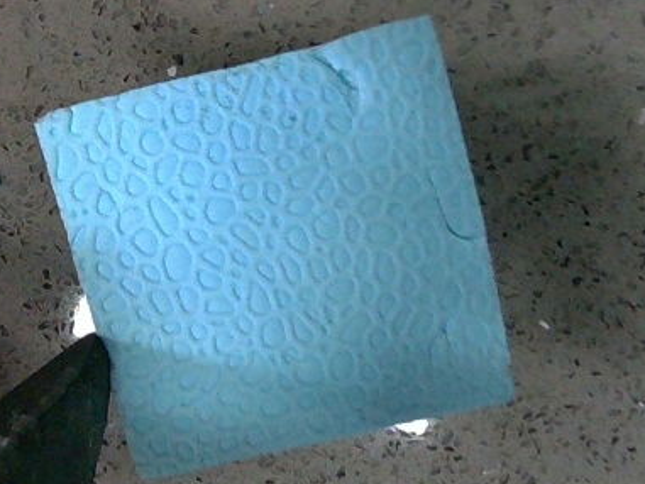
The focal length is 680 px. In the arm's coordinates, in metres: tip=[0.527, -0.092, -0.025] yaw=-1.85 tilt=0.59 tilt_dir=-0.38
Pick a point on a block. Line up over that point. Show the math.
Block: pixel (275, 220)
Spot straight below the gripper: (392, 362)
Error right in the image ≈ -0.018 m
Error up in the image ≈ 0.021 m
Image right, in the arm's axes = (cos(yaw), sin(yaw)) = (cos(-1.85), sin(-1.85)) = (-0.276, -0.961)
Image up, in the arm's axes = (-sin(yaw), cos(yaw)) = (0.961, -0.276)
Move = error right · image right + error up · image up = -0.018 · (-0.276, -0.961) + 0.021 · (0.961, -0.276) = (0.025, 0.012) m
New position = tip + move = (0.527, -0.092) + (0.025, 0.012) = (0.552, -0.080) m
Distance to move = √(0.025² + 0.012²) = 0.028 m
Lined up already (within 0.02 m)? 0.028 ≥ 0.02, so no
